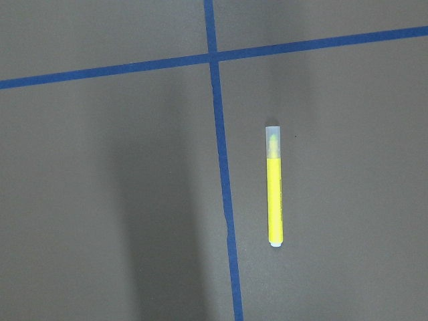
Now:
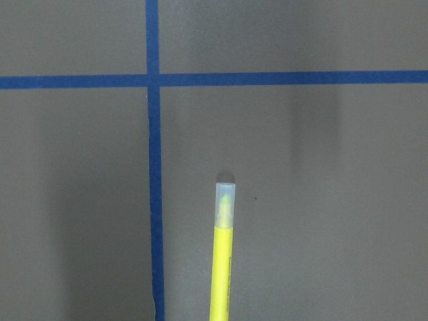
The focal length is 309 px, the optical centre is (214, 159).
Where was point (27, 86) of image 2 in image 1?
[124, 71]
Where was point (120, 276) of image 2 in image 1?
[200, 203]
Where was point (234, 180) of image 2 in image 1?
[278, 124]
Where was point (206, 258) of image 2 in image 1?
[262, 184]
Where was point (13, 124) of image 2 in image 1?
[115, 99]
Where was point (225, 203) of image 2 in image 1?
[273, 140]
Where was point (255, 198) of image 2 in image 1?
[295, 136]
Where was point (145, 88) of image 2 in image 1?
[207, 64]
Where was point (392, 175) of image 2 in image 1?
[398, 109]
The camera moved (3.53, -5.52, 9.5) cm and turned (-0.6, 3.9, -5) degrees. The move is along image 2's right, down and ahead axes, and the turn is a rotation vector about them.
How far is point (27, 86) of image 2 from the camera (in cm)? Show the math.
In image 1: (124, 71)
Lens distortion: small
Corrected for the turn = (124, 71) rotated by (0.6, -3.9, 5) degrees = (109, 57)
Parallax in x = 109 − 27 = 82 px
Pixels from centre = 109 − 214 = -105 px
Depth = (focal length × move right − pixels from centre × move ahead) ÷ parallax = (309 × 3.53 − (-105) × 9.5) ÷ 82 = (1090.77 − (-997.5)) ÷ 82 = 2088.27 ÷ 82 = 25.5 cm
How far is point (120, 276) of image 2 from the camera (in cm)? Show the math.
In image 1: (200, 203)
Lens distortion: small
Corrected for the turn = (200, 203) rotated by (0.6, -3.9, 5) degrees = (175, 198)
Parallax in y = 198 − 276 = -78 px
Pixels from centre = 198 − 159 = 39 px
Depth = (focal length × move down − pixels from centre × move ahead) ÷ parallax = (309 × (-5.52) − 39 × 9.5) ÷ (-78) = (-1705.68 − 370.5) ÷ (-78) = -2076.18 ÷ (-78) = 26.6 cm
